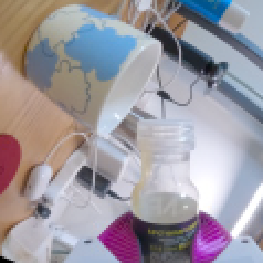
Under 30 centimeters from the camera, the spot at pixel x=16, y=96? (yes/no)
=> yes
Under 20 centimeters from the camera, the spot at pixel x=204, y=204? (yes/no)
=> no
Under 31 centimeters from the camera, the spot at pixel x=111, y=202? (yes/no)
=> no
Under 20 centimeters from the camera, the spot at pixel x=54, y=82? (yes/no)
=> yes
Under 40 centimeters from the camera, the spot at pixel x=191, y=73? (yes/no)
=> no
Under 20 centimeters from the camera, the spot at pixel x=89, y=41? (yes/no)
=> yes
